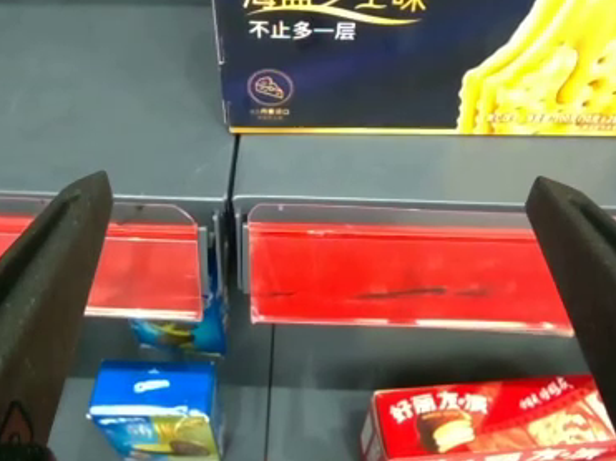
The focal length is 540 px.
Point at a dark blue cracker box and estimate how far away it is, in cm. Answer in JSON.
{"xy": [151, 408], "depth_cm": 44.2}
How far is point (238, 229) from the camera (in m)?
0.202
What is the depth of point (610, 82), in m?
0.201
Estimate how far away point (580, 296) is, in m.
0.104
